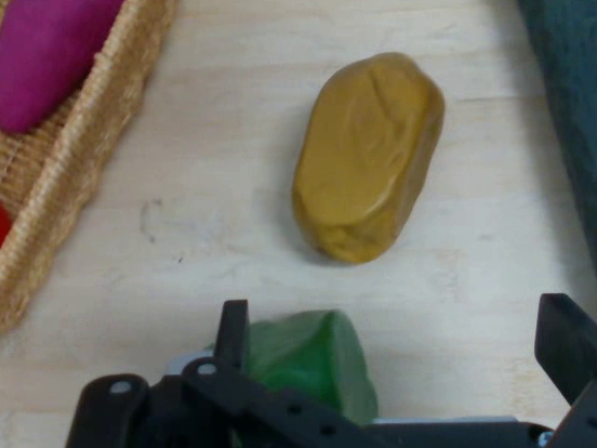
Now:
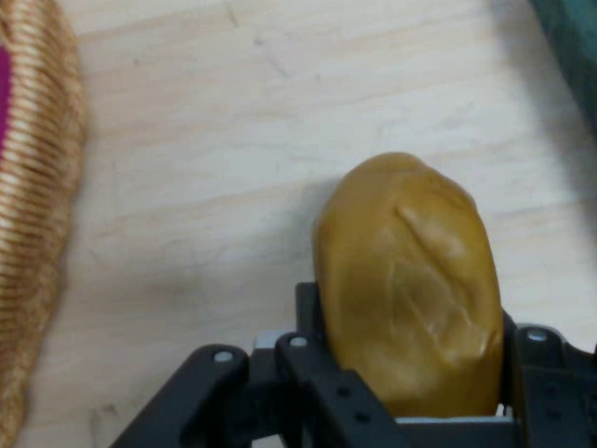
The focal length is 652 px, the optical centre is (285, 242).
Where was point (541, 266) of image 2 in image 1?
[484, 138]
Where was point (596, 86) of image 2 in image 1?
[535, 4]
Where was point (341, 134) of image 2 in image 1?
[359, 33]
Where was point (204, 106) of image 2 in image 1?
[264, 3]
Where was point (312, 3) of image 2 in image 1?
out of view
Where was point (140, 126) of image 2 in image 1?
[215, 10]
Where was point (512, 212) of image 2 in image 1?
[470, 100]
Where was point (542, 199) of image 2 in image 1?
[493, 93]
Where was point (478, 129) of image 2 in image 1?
[456, 41]
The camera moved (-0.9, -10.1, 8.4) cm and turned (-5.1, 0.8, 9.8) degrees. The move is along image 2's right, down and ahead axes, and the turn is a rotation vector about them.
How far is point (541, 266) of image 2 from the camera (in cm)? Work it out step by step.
In image 1: (484, 138)
Lens distortion: small
Without the rotation = (484, 138) rotated by (5.1, -0.8, -9.8) degrees = (452, 46)
Parallax in y = 46 - 266 = -220 px
Pixels from centre = 46 - 242 = -196 px
Depth = (focal length * move down - pixels from centre * move ahead) / parallax = (652 * (-10.1) - (-196) * 8.4) / (-220) = (-6585.2 - (-1646.4)) / (-220) = -4938.8 / (-220) = 22.4 cm
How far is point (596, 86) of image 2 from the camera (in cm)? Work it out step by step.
In image 1: (535, 4)
Lens distortion: small
Without the rotation = (535, 4) rotated by (5.1, -0.8, -9.8) degrees = (484, -103)
Parallax in y = -103 - 86 = -189 px
Pixels from centre = -103 - 242 = -345 px
Depth = (focal length * move down - pixels from centre * move ahead) / parallax = (652 * (-10.1) - (-345) * 8.4) / (-189) = (-6585.2 - (-2898)) / (-189) = -3687.2 / (-189) = 19.5 cm
